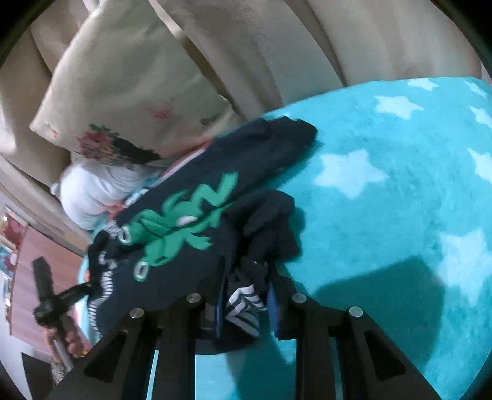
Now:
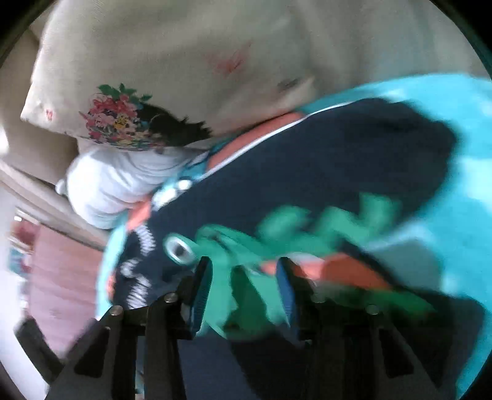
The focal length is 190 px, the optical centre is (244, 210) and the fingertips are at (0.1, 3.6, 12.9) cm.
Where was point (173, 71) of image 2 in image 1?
[130, 118]
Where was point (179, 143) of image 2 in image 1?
[141, 162]
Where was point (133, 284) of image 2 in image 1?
[104, 270]
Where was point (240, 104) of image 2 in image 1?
[176, 136]
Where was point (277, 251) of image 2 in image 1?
[172, 220]
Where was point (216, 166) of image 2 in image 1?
[162, 177]
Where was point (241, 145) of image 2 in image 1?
[180, 164]
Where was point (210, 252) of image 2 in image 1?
[138, 232]
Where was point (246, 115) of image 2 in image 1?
[182, 143]
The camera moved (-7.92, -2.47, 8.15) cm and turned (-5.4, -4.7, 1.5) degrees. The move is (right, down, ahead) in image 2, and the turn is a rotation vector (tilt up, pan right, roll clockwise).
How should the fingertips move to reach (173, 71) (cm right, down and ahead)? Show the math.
Same point in image 1: (130, 118)
Lens distortion: too large to triangulate
Estimated depth ≈ 11.0 cm
Right of the camera ≈ -5.5 cm
Down from the camera ≈ -10.8 cm
From the fingertips = (right, down, depth) - fingertips = (-5.5, -10.8, 11.0) - (0.1, 3.6, 12.9) = (-5.6, -14.4, -1.9) cm
Would closing now pinch that exact spot? no
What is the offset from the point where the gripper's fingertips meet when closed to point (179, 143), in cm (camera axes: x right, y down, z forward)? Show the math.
Same point in image 1: (141, 162)
Lens distortion: too large to triangulate
Estimated depth ≈ 21.3 cm
Right of the camera ≈ -8.0 cm
Down from the camera ≈ -8.3 cm
From the fingertips = (right, down, depth) - fingertips = (-8.0, -8.3, 21.3) - (0.1, 3.6, 12.9) = (-8.1, -11.9, 8.4) cm
Would closing now pinch that exact spot? no
